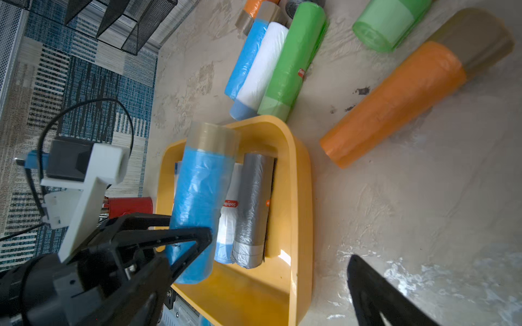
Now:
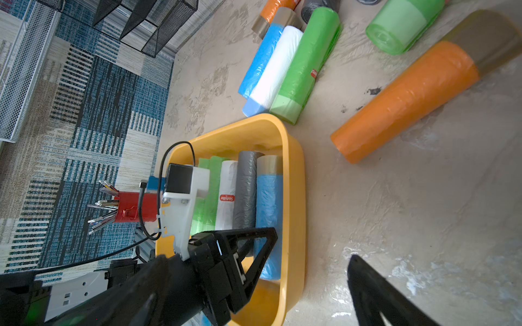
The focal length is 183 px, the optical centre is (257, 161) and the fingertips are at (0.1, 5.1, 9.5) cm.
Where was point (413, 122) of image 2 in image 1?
[401, 124]
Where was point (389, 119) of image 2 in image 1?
[377, 122]
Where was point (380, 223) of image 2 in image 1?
[372, 226]
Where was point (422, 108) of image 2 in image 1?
[410, 111]
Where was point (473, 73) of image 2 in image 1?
[461, 75]
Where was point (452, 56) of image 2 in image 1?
[439, 57]
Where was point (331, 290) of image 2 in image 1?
[325, 293]
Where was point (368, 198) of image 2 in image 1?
[359, 202]
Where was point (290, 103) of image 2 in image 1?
[278, 105]
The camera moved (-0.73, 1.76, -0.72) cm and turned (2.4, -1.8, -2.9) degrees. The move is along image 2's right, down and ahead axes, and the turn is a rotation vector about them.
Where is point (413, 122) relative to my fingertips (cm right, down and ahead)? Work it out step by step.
Match in image 1: (401, 124)
Lens distortion: small
Without the rotation = (401, 124) rotated by (-2.4, 1.8, 2.9) degrees = (411, 139)
Shift in y = 139 − 122 = 17 px
Pixels from centre = 139 − 161 = -22 px
Depth = (focal length × move down − pixels from centre × move ahead) / shift = (183 × 1.76 − (-22) × (-0.72)) / 17 = (322.08 − 15.84) / 17 = 306.24 / 17 = 18.0 cm
Right of the camera ≈ 15.4 cm
Down from the camera ≈ -3.6 cm
Offset = (right, down, depth) − fingertips = (15.4, -3.6, 18.0) − (0.1, 5.1, 9.5) = (15.3, -8.7, 8.5) cm
If I closed now, would that point be between the fingertips? no
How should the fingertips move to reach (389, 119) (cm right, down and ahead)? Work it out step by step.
Match in image 1: (377, 122)
Lens distortion: small
Without the rotation = (377, 122) rotated by (-2.4, 1.8, 2.9) degrees = (386, 136)
Shift in y = 136 − 119 = 17 px
Pixels from centre = 136 − 161 = -25 px
Depth = (focal length × move down − pixels from centre × move ahead) / shift = (183 × 1.76 − (-25) × (-0.72)) / 17 = (322.08 − 18) / 17 = 304.08 / 17 = 17.9 cm
Right of the camera ≈ 12.9 cm
Down from the camera ≈ -3.9 cm
Offset = (right, down, depth) − fingertips = (12.9, -3.9, 17.9) − (0.1, 5.1, 9.5) = (12.8, -9.0, 8.4) cm
If I closed now, would that point be between the fingertips? no
